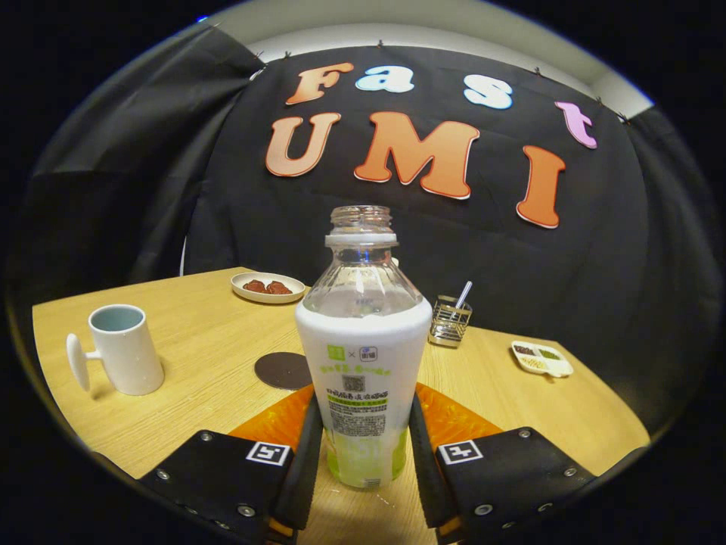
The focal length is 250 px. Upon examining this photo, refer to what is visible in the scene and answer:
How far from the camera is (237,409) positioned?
188 mm

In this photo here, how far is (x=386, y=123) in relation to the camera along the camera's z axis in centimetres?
64.8

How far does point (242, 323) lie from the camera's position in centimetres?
37.5

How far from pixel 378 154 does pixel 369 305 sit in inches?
28.38

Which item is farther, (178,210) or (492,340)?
(178,210)

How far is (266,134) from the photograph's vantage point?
804 mm

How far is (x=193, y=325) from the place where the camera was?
0.32 m

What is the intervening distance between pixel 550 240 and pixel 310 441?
754mm

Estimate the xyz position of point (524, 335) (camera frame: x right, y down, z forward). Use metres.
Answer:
(0.480, 0.210, 0.602)

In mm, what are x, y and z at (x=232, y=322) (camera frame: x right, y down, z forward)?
(-219, 94, 367)

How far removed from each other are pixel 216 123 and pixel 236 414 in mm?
1406

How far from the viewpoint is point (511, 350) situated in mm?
449

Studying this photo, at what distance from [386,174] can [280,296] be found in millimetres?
482

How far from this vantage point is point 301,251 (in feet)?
2.57

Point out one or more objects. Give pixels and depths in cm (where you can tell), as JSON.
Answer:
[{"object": "white cup", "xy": [122, 349]}, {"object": "wooden table", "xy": [201, 402], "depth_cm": 17.9}, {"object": "dark round coaster", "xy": [281, 369], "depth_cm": 27.7}, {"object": "clear uncapped bottle", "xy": [364, 341]}, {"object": "white divided dish", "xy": [541, 358], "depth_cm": 39.6}]

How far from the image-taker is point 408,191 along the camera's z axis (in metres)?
0.66

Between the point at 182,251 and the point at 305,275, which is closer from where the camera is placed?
the point at 305,275

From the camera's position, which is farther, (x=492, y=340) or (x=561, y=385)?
(x=492, y=340)
